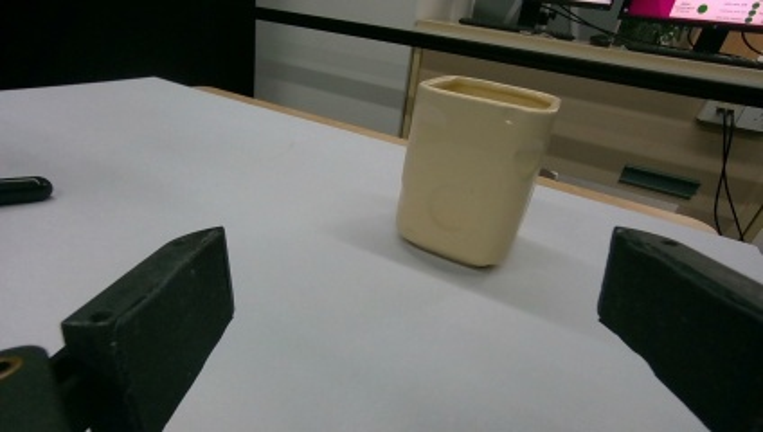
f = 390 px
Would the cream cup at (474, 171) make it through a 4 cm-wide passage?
No
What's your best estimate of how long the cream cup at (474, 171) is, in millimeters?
131
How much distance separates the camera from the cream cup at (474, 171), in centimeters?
22.9
